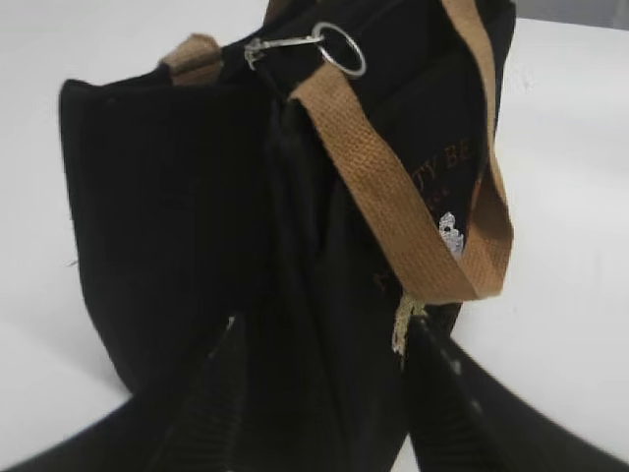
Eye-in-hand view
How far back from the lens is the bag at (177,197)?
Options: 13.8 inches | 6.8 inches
6.8 inches
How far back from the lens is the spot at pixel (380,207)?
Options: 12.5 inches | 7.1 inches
7.1 inches
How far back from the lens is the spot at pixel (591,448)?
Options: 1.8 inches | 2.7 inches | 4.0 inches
2.7 inches
